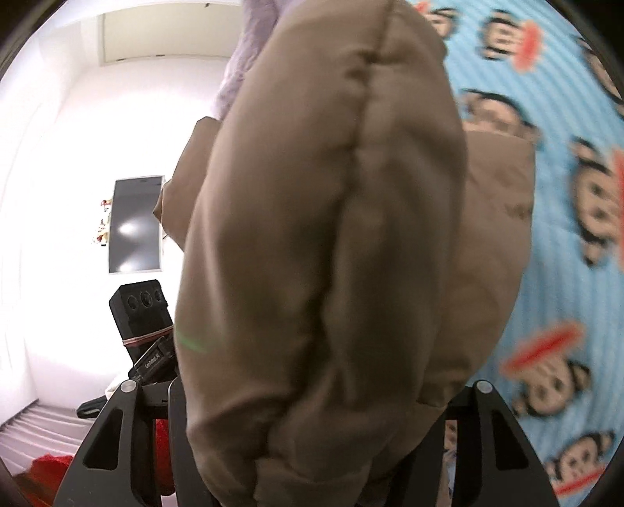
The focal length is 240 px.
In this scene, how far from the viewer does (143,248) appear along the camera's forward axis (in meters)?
1.335

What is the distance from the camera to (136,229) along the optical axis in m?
1.321

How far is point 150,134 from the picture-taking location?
1.425 metres

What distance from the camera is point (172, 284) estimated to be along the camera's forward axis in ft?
4.646

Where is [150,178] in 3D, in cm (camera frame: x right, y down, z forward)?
(-113.4, -63.3, 138.7)

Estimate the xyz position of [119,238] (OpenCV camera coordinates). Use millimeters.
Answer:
(-1282, -183, 1265)

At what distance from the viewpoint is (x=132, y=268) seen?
1297mm

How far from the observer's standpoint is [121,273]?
49.52 inches

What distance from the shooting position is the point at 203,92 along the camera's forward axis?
5.386ft

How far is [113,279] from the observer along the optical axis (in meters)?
1.227

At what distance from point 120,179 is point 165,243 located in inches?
25.95

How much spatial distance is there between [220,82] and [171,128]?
752 mm

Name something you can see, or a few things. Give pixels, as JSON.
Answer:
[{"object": "monkey-print blanket", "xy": [565, 273]}]
